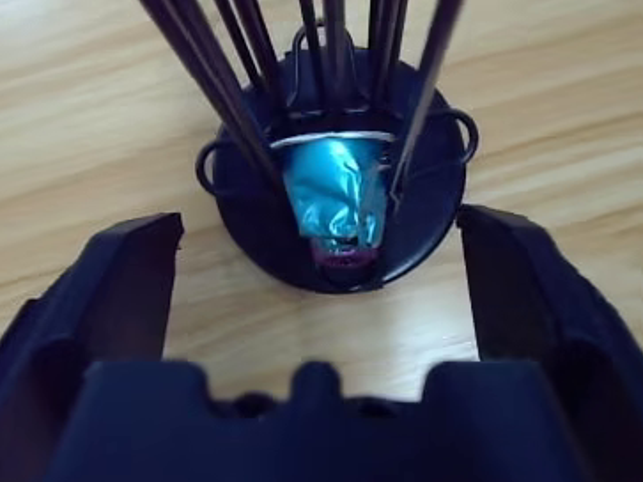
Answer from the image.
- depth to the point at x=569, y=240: 0.23 m
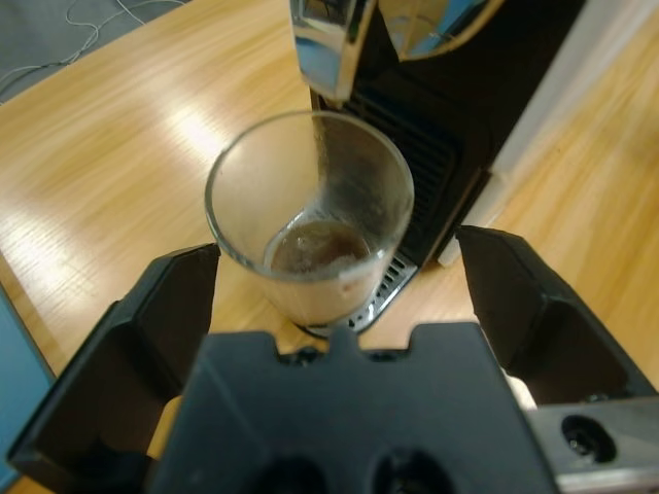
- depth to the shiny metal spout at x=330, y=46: 0.07 m
